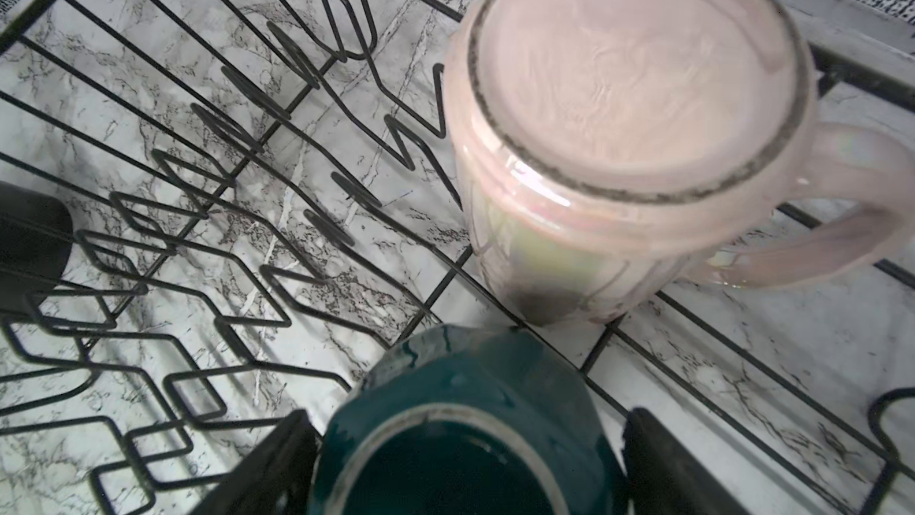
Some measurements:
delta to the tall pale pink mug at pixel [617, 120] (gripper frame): 31 millimeters right / 68 millimeters up / 18 millimeters forward
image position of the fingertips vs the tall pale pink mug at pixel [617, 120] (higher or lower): lower
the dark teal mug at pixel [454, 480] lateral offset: 3 millimeters left
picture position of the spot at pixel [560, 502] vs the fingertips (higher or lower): lower
